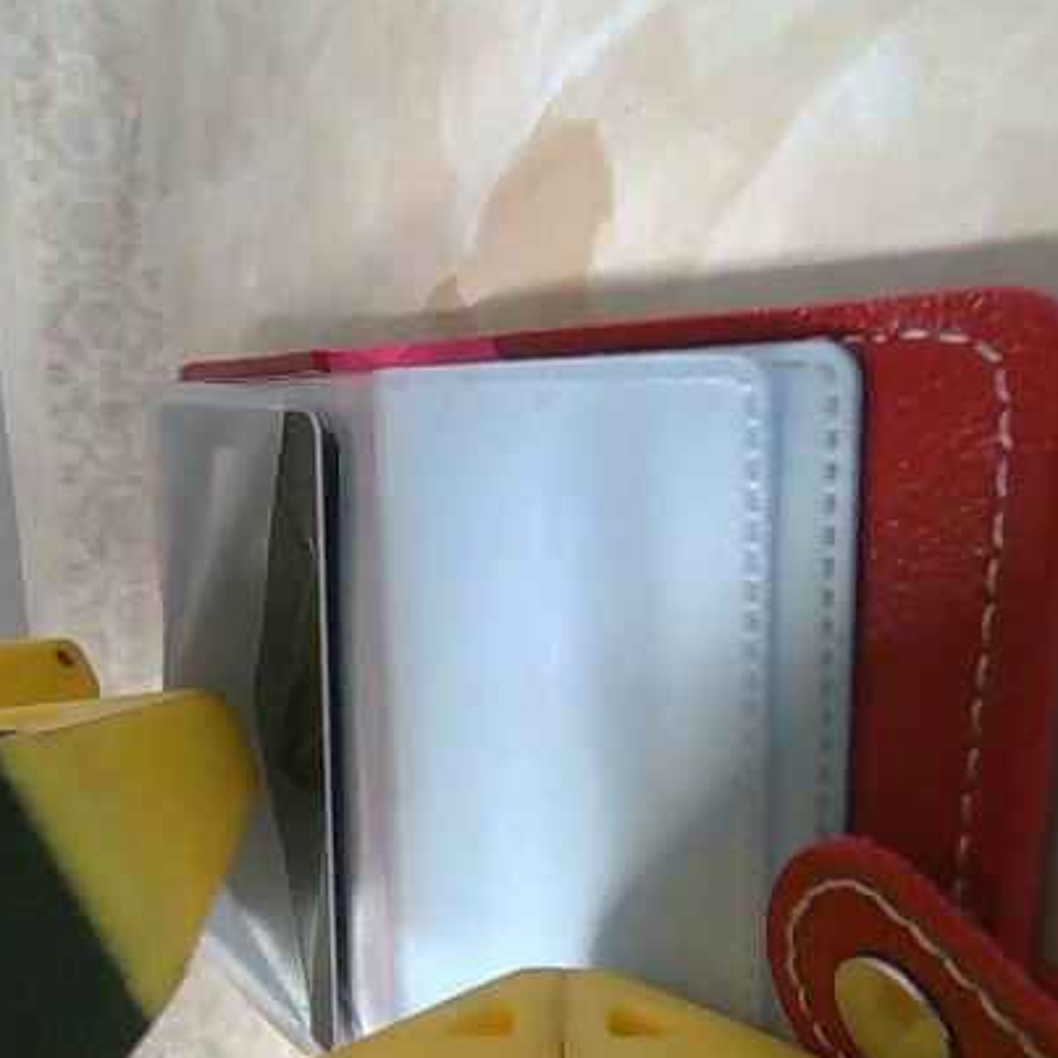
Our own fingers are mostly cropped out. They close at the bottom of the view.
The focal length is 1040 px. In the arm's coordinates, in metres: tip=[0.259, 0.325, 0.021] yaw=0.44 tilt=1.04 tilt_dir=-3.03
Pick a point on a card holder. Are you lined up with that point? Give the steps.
Card holder: pixel (956, 544)
Going straight down, the gripper lands at: (677, 986)
Error right in the picture: about 0.031 m
Error up in the picture: about 0.045 m
Picture right, in the arm's axes = (cos(yaw), sin(yaw)) = (cos(0.44), sin(0.44)) = (0.905, 0.426)
Picture up, in the arm's axes = (-sin(yaw), cos(yaw)) = (-0.426, 0.905)
Move = error right * picture right + error up * picture up = 0.031 * (0.905, 0.426) + 0.045 * (-0.426, 0.905) = (0.009, 0.054) m
New position = tip + move = (0.259, 0.325) + (0.009, 0.054) = (0.268, 0.379) m
Length of the move = sqrt(0.009^2 + 0.054^2) = 0.055 m
Lined up (within 0.02 m)? 0.055 >= 0.02, so no
